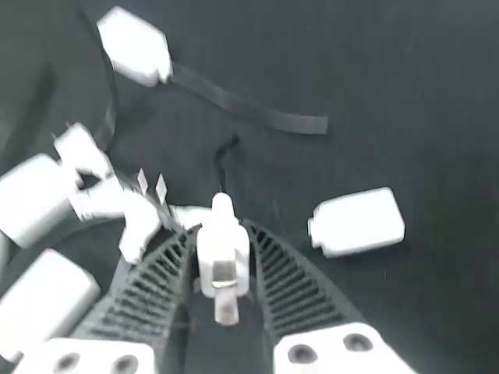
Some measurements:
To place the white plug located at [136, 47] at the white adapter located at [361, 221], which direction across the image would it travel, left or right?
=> right
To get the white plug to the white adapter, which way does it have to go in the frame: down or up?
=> down
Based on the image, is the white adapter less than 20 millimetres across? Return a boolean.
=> false
